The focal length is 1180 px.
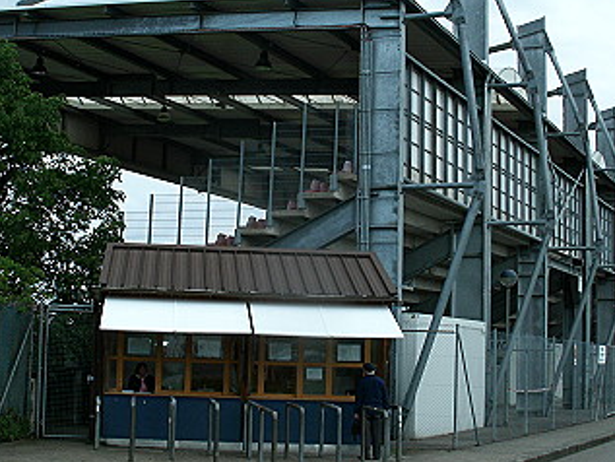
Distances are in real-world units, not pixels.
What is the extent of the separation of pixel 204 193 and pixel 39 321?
23.7ft

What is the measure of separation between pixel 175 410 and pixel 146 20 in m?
9.94

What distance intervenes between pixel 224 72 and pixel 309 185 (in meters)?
5.20

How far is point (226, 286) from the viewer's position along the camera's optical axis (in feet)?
68.3

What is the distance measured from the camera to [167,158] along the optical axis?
133 feet

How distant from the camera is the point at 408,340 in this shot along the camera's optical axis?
24573 mm

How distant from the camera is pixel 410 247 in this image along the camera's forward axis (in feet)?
117

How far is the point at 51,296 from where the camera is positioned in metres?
26.5

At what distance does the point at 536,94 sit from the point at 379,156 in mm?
9537

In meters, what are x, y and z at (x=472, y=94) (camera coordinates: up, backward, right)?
(2.86, -24.84, 3.44)

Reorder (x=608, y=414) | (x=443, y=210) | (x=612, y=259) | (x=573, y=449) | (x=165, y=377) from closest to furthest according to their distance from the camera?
(x=165, y=377), (x=573, y=449), (x=443, y=210), (x=608, y=414), (x=612, y=259)

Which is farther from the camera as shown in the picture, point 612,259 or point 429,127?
point 612,259

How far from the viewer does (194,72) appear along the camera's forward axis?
102 ft

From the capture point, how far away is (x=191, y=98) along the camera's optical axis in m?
33.5

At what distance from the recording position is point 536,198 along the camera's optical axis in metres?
39.9

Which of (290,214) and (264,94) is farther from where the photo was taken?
(264,94)

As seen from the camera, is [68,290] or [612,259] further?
[612,259]

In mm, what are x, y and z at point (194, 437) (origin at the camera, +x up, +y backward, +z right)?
(-3583, -20446, -1953)

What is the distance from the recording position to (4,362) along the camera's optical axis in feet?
68.1

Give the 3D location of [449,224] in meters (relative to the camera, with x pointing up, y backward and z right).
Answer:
(0.19, -32.90, 3.92)

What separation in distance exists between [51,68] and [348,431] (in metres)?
14.9

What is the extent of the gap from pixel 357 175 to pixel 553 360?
38.8ft

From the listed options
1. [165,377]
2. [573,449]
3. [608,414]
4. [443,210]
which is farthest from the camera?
[608,414]
